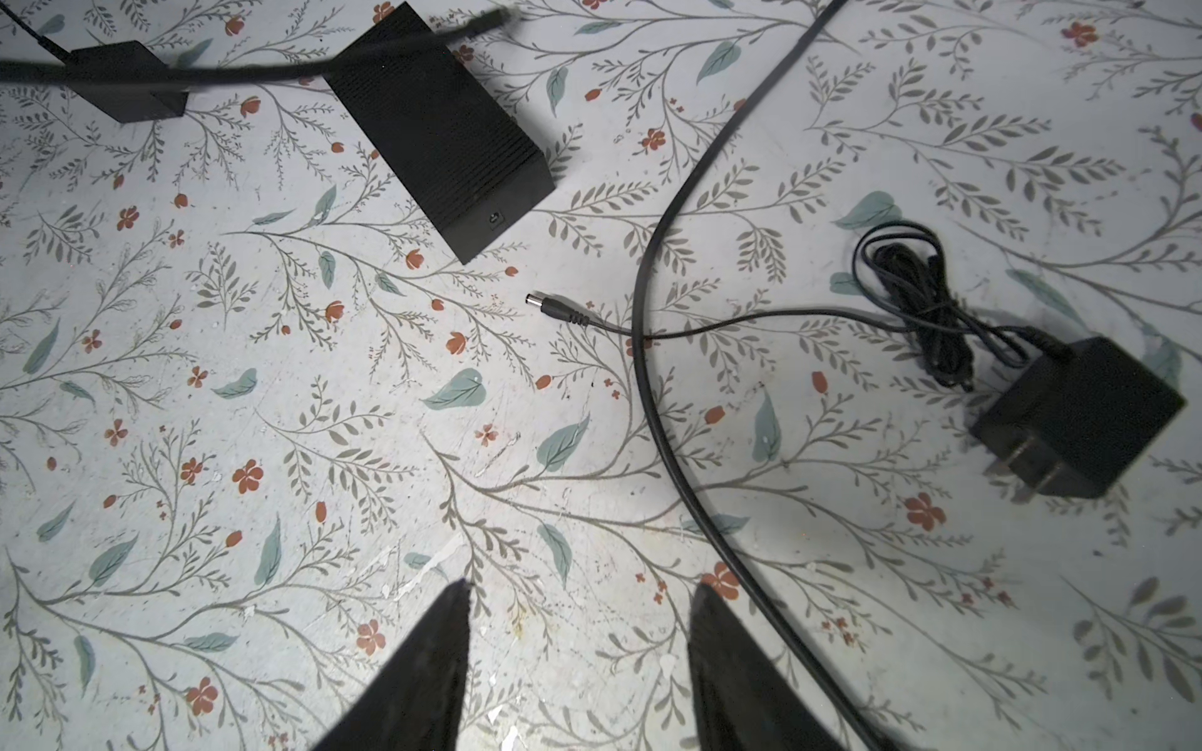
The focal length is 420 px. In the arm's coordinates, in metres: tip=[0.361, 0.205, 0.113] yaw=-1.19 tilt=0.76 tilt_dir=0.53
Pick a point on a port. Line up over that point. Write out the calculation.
Port: pixel (499, 217)
Spot straight below the gripper: (605, 552)
Offset right in the image ~ -0.052 m
Offset up in the image ~ 0.158 m
Image right, in the arm's axes = (cos(yaw), sin(yaw)) = (cos(-1.19), sin(-1.19)) = (0.372, -0.928)
Image up, in the arm's axes = (-sin(yaw), cos(yaw)) = (0.928, 0.372)
Move = offset right * image right + offset up * image up = -0.052 * (0.372, -0.928) + 0.158 * (0.928, 0.372) = (0.127, 0.107) m
Goal = tip + move = (0.361, 0.205) + (0.127, 0.107) = (0.488, 0.312) m
Distance to move = sqrt(0.127**2 + 0.107**2) = 0.166 m
Lined up to begin with (within 0.02 m)? 0.166 >= 0.02, so no
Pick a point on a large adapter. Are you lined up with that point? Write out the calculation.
Large adapter: pixel (1072, 417)
Spot straight below the gripper: (605, 552)
Offset right in the image ~ 0.178 m
Offset up in the image ~ 0.048 m
Image right, in the arm's axes = (cos(yaw), sin(yaw)) = (cos(-1.19), sin(-1.19)) = (0.372, -0.928)
Image up, in the arm's axes = (-sin(yaw), cos(yaw)) = (0.928, 0.372)
Move = offset right * image right + offset up * image up = 0.178 * (0.372, -0.928) + 0.048 * (0.928, 0.372) = (0.111, -0.147) m
Goal = tip + move = (0.361, 0.205) + (0.111, -0.147) = (0.472, 0.058) m
Distance to move = sqrt(0.111**2 + (-0.147)**2) = 0.184 m
Lined up (within 0.02 m)? 0.184 >= 0.02, so no
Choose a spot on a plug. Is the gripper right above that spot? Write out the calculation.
Plug: pixel (546, 305)
Spot straight below the gripper: (605, 552)
Offset right in the image ~ -0.027 m
Offset up in the image ~ 0.111 m
Image right, in the arm's axes = (cos(yaw), sin(yaw)) = (cos(-1.19), sin(-1.19)) = (0.372, -0.928)
Image up, in the arm's axes = (-sin(yaw), cos(yaw)) = (0.928, 0.372)
Move = offset right * image right + offset up * image up = -0.027 * (0.372, -0.928) + 0.111 * (0.928, 0.372) = (0.093, 0.066) m
Goal = tip + move = (0.361, 0.205) + (0.093, 0.066) = (0.454, 0.271) m
Distance to move = sqrt(0.093**2 + 0.066**2) = 0.114 m
Lined up (within 0.02 m)? 0.114 >= 0.02, so no
